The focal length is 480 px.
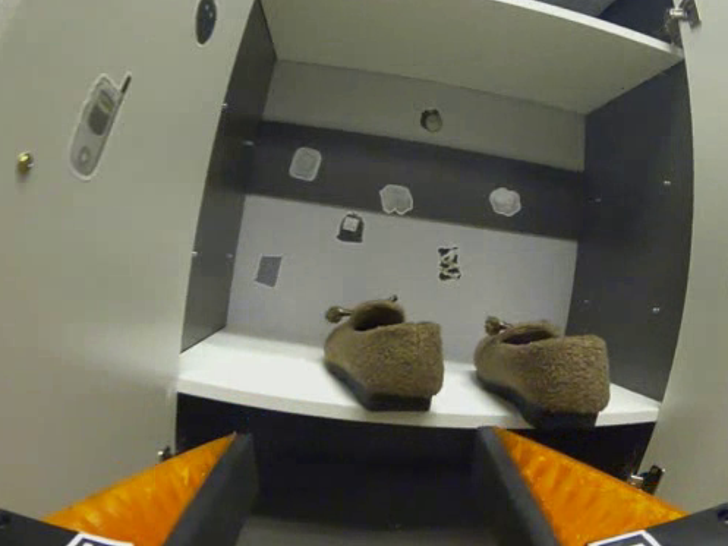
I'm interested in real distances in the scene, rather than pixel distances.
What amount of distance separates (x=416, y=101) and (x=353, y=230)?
0.785 ft

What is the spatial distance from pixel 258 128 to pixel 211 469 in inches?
23.96

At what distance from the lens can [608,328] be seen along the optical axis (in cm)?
56.0

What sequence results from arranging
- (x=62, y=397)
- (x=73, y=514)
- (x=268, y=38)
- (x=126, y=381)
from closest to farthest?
(x=73, y=514) → (x=62, y=397) → (x=126, y=381) → (x=268, y=38)

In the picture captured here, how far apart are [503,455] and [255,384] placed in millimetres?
322

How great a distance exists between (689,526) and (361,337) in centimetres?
36.0

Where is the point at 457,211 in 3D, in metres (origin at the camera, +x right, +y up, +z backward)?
(0.138, 0.101, -0.670)

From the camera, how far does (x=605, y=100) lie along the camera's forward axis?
1.922ft

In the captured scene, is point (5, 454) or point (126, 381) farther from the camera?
point (126, 381)

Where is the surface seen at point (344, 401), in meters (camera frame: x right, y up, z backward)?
(-0.017, -0.132, -0.408)

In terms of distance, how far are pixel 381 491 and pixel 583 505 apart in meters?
0.540

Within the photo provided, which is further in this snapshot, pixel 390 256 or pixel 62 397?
pixel 390 256

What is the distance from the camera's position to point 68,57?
0.141m

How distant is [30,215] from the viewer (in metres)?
0.147

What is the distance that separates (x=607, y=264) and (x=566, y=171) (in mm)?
190

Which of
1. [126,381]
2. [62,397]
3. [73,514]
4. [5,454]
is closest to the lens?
[73,514]

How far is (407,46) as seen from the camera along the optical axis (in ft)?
1.789

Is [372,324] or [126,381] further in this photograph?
[372,324]

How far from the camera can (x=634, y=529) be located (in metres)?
0.080

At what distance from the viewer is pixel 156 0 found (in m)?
0.192

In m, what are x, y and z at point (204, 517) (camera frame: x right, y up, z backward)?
(-0.039, -0.071, -0.099)

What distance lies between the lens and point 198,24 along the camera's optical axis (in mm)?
260

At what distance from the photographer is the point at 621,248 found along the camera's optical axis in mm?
552
